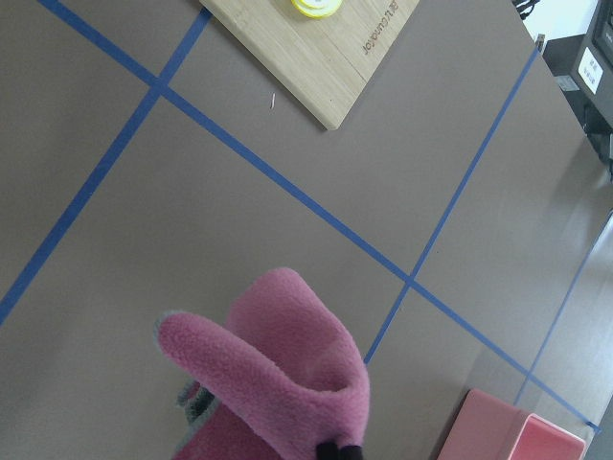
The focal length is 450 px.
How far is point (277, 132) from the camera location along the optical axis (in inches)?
17.82

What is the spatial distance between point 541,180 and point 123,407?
2.232 ft

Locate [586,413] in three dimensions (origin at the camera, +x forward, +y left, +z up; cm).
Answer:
(98.1, -61.9, -40.1)

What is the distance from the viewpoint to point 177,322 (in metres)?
0.17

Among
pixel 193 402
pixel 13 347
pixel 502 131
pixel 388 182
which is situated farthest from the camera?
pixel 502 131

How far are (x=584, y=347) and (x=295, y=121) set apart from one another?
32.34 inches

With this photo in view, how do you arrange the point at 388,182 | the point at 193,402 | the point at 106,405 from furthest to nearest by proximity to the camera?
the point at 388,182, the point at 106,405, the point at 193,402

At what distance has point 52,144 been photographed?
1.146ft

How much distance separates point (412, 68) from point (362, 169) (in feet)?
0.45

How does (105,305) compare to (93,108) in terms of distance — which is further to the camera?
(105,305)

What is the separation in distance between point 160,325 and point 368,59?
1.313 ft

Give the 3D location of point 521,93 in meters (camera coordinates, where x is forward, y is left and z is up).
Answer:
(0.657, -0.317, 0.205)

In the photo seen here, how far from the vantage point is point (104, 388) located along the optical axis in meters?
0.40

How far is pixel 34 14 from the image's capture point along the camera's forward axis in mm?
329

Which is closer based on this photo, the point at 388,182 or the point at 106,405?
the point at 106,405

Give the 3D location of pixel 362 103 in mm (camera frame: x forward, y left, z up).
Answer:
(504, -63, 145)

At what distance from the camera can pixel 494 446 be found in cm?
64.6

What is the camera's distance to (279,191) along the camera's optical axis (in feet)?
1.53

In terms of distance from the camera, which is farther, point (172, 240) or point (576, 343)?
point (576, 343)

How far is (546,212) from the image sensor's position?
749mm

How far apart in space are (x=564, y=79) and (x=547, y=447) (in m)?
0.67

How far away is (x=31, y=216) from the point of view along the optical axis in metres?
0.35

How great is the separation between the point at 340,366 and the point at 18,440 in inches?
13.59
